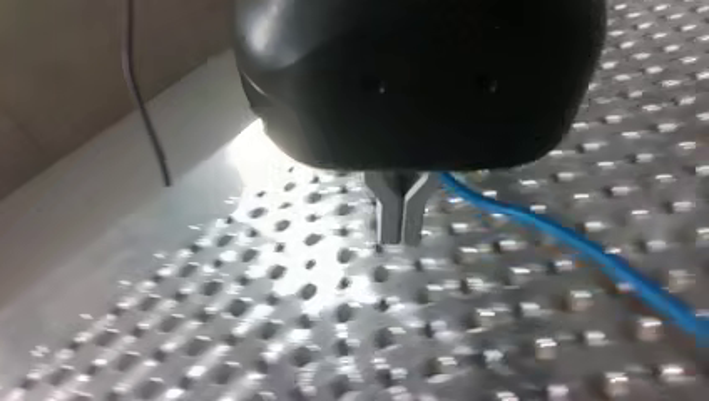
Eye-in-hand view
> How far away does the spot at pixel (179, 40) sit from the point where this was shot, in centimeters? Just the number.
235.0
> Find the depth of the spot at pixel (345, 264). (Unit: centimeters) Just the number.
19.5
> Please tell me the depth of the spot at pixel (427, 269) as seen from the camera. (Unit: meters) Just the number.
0.182
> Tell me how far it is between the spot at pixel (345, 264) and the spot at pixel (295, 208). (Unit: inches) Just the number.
1.9
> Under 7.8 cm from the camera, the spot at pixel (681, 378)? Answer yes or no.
No.
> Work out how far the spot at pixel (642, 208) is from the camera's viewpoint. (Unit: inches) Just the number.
6.8
